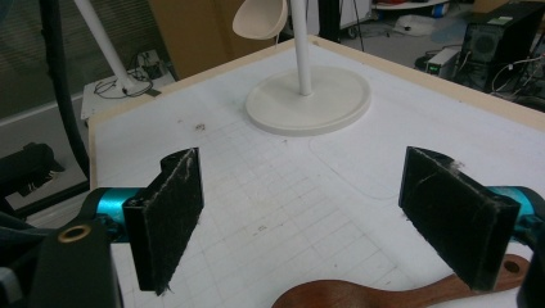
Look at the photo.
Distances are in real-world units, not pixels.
What's the as-the-crow-flies distance from the spot at pixel (458, 80) to the spot at pixel (406, 188)?

About 1.73 metres.

Which of these two is further from the camera: the spot at pixel (341, 72), the spot at pixel (406, 188)?

It would be the spot at pixel (341, 72).

What's the distance to the spot at pixel (458, 34) from the camera position?

It's about 2.08 metres away.

Guess how far the spot at pixel (458, 80) is from the lens.

That's 1.49 metres.

How far is the spot at pixel (219, 280) away from the spot at pixel (505, 23)?

Straight line: 1.61 metres.

I want the one farther from the camera, the spot at pixel (172, 71) or the spot at pixel (505, 23).

The spot at pixel (172, 71), by depth.

what depth is the spot at pixel (219, 280) at

The depth is 0.26 metres.

